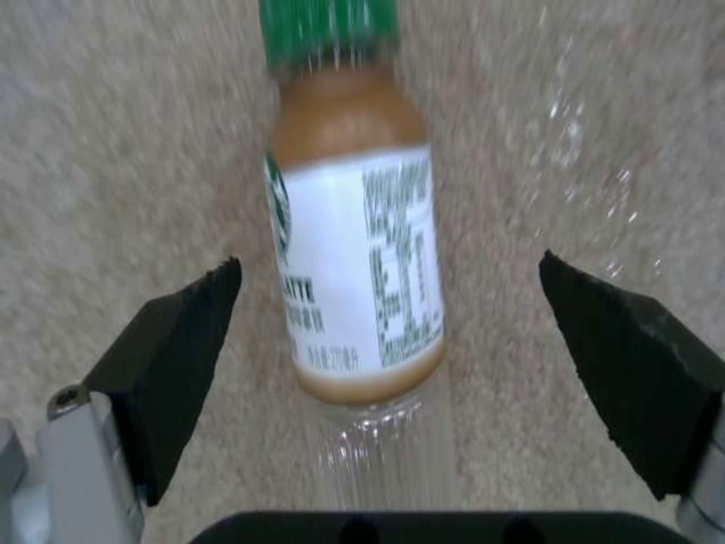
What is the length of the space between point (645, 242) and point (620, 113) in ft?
0.13

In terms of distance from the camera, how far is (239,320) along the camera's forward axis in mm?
149

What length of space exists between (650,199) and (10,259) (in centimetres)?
25.1

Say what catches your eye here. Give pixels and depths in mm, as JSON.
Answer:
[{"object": "green-capped bottle", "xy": [355, 257], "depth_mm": 103}]

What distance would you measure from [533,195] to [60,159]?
17.9cm

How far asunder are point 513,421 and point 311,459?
90 mm

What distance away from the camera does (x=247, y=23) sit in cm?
12.8

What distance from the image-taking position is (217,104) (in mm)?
133

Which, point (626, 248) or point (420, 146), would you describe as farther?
point (626, 248)

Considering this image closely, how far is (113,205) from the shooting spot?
0.456ft

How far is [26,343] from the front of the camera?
0.15m

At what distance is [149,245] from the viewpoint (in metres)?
0.14

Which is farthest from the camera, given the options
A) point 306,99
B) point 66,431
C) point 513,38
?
point 513,38

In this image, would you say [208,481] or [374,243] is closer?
[374,243]

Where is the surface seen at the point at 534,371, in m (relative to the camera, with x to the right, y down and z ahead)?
(0.073, 0.032, 0.156)

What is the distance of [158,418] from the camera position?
0.08 m

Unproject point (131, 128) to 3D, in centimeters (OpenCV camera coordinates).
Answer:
(-8.5, -3.9, 13.4)

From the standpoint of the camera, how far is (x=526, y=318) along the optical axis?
0.15m
